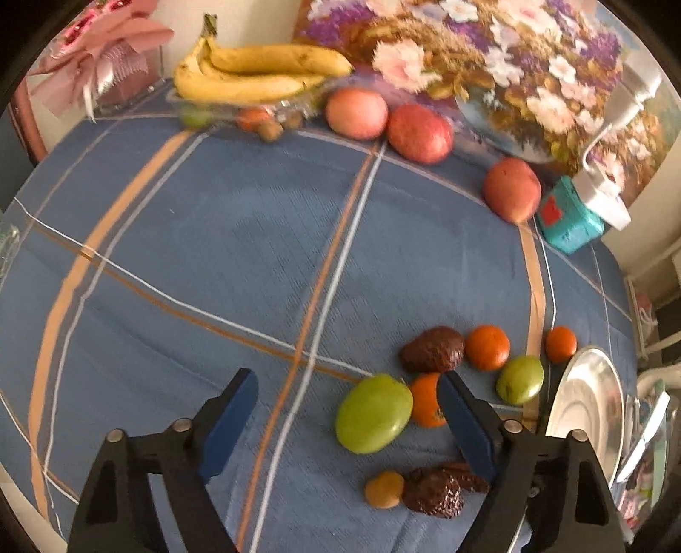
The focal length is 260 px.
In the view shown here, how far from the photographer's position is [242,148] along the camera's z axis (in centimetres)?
22.6

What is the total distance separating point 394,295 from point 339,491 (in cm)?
14.7

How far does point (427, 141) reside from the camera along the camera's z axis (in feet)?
0.769

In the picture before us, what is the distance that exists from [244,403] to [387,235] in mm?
172

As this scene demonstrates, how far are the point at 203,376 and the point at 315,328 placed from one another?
0.083 metres

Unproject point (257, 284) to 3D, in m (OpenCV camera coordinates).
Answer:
(-0.061, -0.010, 0.178)

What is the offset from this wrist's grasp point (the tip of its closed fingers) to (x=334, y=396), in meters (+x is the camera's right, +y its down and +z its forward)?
(-0.006, 0.028, 0.030)

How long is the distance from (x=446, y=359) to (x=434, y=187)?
0.620 ft

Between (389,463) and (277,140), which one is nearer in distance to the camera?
(389,463)

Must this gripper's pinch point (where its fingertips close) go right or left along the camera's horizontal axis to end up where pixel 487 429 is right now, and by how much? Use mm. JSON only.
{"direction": "right", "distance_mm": 46}

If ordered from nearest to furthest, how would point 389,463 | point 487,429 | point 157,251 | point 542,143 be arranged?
point 487,429 → point 389,463 → point 157,251 → point 542,143

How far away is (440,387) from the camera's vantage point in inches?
4.04

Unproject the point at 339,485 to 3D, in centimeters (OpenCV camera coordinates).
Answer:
(-0.4, 12.0, 13.8)

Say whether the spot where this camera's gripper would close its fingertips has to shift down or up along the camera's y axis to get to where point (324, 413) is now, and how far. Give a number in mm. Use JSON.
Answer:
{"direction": "down", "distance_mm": 38}

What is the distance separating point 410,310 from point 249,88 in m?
0.261

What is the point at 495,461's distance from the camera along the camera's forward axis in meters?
0.056

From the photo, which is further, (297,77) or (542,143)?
(542,143)

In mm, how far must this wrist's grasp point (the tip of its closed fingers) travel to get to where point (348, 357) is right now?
41

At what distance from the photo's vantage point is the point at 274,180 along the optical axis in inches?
8.47

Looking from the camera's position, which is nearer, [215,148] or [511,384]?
[511,384]

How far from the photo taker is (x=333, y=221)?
20.9cm

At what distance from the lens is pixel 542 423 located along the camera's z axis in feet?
0.562

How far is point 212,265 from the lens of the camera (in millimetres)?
175

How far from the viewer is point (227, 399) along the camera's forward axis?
0.267 feet

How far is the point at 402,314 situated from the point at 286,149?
199mm

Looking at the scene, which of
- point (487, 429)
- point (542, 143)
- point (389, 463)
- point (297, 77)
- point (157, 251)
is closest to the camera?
point (487, 429)

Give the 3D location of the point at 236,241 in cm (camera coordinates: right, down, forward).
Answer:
(-8.4, -4.4, 18.6)
